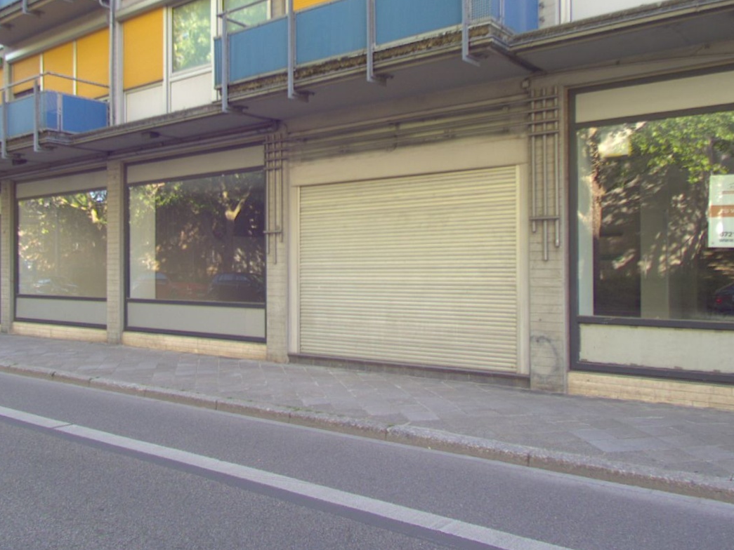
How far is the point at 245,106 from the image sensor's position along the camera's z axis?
9346 millimetres

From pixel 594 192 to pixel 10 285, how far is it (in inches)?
479

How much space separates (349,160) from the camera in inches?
388

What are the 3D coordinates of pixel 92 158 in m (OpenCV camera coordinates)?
(-5.30, -2.20, 12.89)

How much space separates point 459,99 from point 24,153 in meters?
8.15

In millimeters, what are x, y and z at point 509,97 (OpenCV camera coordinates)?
(1647, -2048, 8630)

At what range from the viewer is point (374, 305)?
9658 millimetres

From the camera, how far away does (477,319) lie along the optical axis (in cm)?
890

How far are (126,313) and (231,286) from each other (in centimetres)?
830

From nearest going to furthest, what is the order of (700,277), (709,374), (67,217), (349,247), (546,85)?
(709,374), (546,85), (349,247), (700,277), (67,217)

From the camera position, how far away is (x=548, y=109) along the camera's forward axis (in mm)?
8287

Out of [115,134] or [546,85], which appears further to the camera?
[115,134]

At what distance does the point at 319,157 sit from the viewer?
10.1m

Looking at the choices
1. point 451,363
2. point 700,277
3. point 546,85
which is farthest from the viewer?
point 700,277

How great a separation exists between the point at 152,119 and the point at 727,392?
822 cm

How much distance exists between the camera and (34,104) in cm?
1153

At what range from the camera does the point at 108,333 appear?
12.7 meters

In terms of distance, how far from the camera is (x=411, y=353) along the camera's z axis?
9.36m

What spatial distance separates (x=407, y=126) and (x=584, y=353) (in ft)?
11.4

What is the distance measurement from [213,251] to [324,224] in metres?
10.8

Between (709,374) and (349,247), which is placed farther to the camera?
(349,247)

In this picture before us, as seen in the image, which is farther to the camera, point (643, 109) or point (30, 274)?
point (30, 274)

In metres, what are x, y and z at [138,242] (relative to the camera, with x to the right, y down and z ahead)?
(-4.33, -0.60, 12.83)
